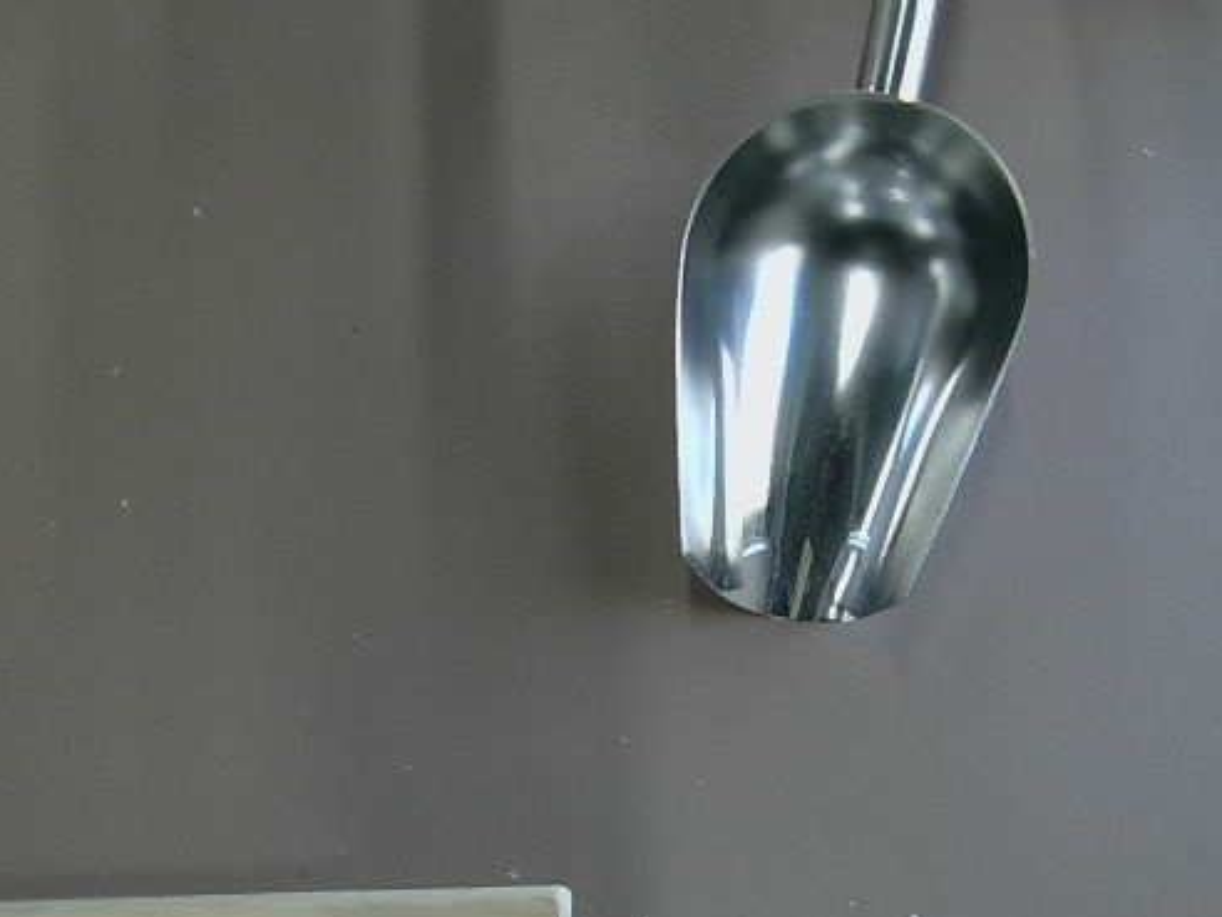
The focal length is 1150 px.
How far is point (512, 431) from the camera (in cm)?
36.2
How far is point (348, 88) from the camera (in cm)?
37.2
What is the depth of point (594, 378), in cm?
36.2
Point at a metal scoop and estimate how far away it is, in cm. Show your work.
Pixel: (850, 421)
Edge pixels: (853, 90), (853, 620)
Size in the image = 620 − 90 = 530 px
Real size ≈ 14.8 cm
Depth = focal length × real size ÷ size in the image = 1150 × 14.8 ÷ 530 = 32.1 cm
